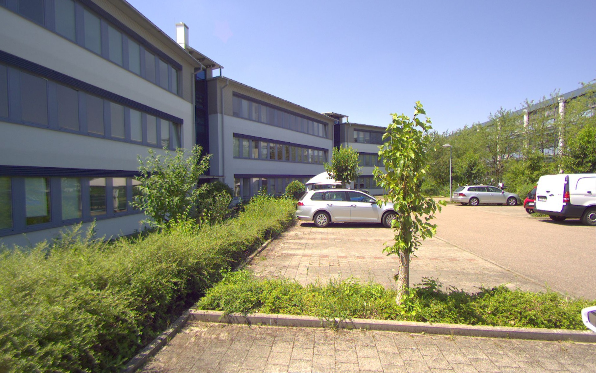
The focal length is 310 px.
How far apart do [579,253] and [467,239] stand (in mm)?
2300

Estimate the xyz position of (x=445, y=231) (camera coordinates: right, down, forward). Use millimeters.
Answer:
(4775, 1337, 10022)

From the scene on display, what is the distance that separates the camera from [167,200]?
293 inches

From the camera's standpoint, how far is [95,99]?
12697 mm

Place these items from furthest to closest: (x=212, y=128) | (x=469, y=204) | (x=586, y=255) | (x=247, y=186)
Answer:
(x=247, y=186) > (x=212, y=128) > (x=469, y=204) > (x=586, y=255)

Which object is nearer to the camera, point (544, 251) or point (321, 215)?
point (544, 251)

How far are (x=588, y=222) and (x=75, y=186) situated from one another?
19271 mm

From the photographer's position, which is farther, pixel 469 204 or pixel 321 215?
pixel 469 204

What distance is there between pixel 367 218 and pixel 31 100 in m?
12.1

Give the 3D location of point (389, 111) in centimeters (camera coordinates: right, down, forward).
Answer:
(107, -89, 365)

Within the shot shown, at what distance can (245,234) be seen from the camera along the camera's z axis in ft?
22.9

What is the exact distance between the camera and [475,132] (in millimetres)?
35881

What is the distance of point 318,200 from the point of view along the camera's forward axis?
39.1ft

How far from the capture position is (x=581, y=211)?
37.3ft

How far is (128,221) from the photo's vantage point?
14252 millimetres

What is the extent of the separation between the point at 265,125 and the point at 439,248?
75.4 ft

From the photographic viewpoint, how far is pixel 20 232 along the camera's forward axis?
9.43 metres

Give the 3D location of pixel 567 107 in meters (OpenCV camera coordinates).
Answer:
(22.91, -6.71, 26.23)

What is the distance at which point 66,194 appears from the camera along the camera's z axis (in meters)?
11.3

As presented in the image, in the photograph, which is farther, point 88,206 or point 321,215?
point 88,206

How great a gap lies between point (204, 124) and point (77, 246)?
14.1m

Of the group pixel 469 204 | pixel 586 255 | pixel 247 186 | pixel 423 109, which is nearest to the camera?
pixel 423 109

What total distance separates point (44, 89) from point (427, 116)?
41.0 ft
